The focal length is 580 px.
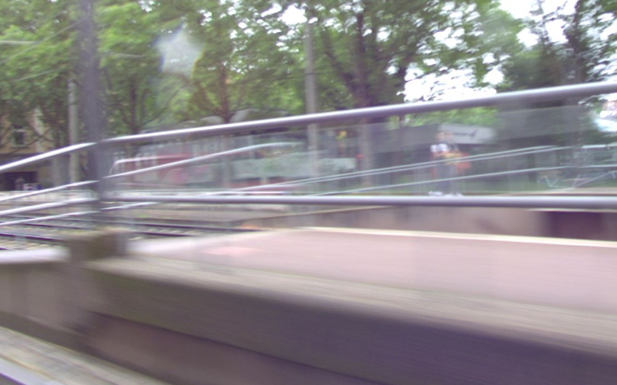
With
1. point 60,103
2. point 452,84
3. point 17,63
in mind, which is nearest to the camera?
point 17,63

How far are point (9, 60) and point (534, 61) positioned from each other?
25551 millimetres

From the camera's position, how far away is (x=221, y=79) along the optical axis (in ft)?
99.6

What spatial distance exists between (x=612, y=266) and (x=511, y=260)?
72 centimetres

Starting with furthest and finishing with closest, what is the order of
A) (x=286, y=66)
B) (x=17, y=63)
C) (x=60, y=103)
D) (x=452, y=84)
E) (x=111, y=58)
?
(x=60, y=103) → (x=452, y=84) → (x=286, y=66) → (x=17, y=63) → (x=111, y=58)

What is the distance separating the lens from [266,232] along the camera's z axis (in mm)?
16965

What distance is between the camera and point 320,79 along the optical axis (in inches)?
1143

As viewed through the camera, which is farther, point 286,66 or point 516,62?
point 286,66

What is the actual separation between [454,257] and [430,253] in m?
0.25

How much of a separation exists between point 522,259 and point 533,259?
0.26 ft

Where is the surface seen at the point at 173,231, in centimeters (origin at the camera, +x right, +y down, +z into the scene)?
(-424, 118, 1937)

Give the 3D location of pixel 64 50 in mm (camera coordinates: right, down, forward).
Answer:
(-12347, -7129, 31614)

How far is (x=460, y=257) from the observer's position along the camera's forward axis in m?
4.29

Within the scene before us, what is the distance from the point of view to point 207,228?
3706mm

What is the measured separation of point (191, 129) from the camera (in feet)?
123

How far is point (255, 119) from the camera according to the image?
3839 cm

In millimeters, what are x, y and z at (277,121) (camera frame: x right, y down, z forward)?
(-1958, -4541, 38178)

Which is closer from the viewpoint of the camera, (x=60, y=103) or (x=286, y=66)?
(x=286, y=66)

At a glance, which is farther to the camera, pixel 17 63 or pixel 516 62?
pixel 17 63

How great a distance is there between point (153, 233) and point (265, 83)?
20794mm

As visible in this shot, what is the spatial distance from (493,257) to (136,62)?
941 inches

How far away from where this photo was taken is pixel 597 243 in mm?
10550

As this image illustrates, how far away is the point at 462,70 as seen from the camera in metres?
37.1
